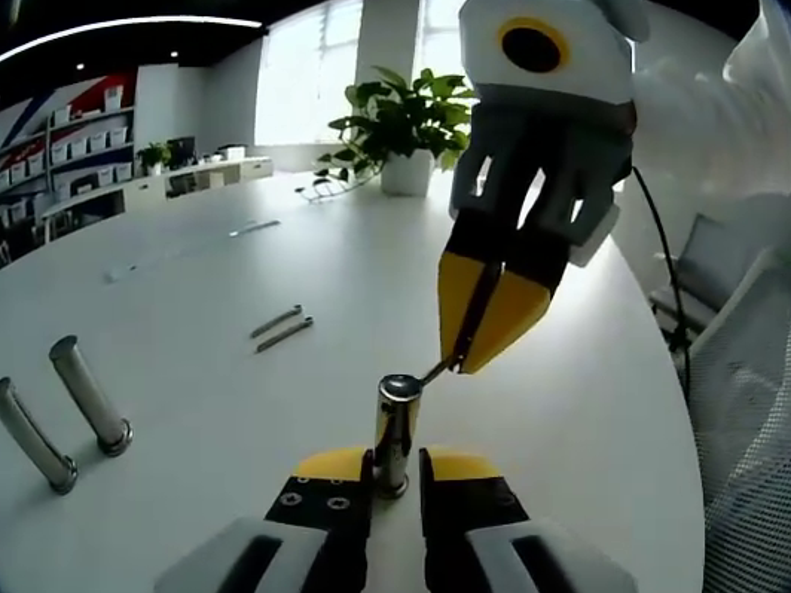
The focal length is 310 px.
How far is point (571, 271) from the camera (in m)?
0.40
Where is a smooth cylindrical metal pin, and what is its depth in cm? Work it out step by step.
Pixel: (402, 390)
Endpoints: (376, 434), (412, 437)
Size in pixels = sqrt((412 - 376)^2 + (437 - 434)^2) = 36 px
Physical size: about 1.2 cm
Depth = focal length * physical size / size in pixels = 310 * 1.2 / 36 = 10.3 cm
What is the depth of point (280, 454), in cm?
13.4
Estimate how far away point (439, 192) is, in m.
0.89
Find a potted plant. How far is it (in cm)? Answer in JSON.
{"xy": [402, 127], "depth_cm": 66.2}
